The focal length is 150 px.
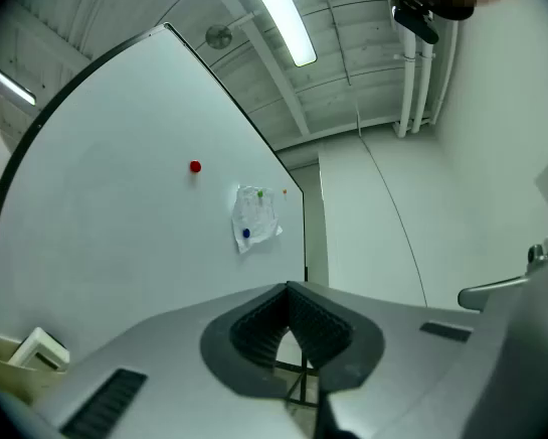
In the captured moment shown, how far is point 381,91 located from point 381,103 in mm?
179

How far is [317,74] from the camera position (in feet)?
3.77

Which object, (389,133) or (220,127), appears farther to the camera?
(389,133)

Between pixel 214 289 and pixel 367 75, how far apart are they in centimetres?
216.2

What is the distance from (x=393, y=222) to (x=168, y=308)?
170.8cm

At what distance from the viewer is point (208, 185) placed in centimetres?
38.9

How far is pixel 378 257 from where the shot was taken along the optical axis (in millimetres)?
1236

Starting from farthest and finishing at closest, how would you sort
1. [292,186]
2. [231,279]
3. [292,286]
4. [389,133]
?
1. [389,133]
2. [292,186]
3. [231,279]
4. [292,286]

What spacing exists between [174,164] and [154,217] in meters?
0.13

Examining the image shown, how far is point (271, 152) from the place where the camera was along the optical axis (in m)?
0.76

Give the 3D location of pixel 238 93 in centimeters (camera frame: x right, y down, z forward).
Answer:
(-44.6, -148.1, 143.7)

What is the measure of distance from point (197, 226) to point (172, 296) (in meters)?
0.17

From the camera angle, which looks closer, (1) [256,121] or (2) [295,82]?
(2) [295,82]

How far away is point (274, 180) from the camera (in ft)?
2.46

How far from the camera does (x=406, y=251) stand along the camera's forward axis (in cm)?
110.5

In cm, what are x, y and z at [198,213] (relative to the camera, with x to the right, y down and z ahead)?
(-18.5, -1.2, 35.5)

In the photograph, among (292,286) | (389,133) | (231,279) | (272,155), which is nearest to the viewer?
(292,286)

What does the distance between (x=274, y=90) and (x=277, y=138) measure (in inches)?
31.09

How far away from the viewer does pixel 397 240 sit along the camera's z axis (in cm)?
117.7

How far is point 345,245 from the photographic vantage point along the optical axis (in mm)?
1438

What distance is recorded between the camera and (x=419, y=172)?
1184 mm

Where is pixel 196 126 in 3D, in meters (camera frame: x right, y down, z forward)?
(-0.218, -0.251, 0.352)

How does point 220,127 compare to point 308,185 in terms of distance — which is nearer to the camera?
point 220,127
